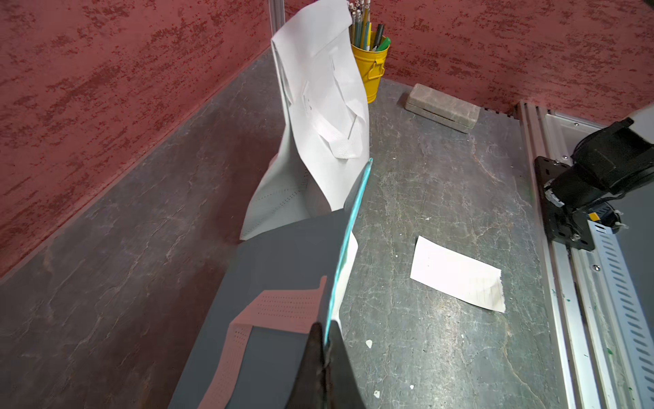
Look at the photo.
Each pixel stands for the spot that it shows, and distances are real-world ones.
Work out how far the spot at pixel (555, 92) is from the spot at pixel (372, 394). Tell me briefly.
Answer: Looks like 30.8 in.
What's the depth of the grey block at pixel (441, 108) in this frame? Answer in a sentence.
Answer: It's roughly 21.0 in from the lens.
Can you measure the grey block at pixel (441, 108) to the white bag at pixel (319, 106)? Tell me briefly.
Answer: Looks like 16.2 in.
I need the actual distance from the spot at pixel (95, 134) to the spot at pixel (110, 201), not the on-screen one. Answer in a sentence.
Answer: It comes to 4.0 in.
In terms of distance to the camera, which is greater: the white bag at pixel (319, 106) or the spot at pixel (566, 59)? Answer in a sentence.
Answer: The farther one is the spot at pixel (566, 59).
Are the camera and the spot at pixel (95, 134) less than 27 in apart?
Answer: Yes.
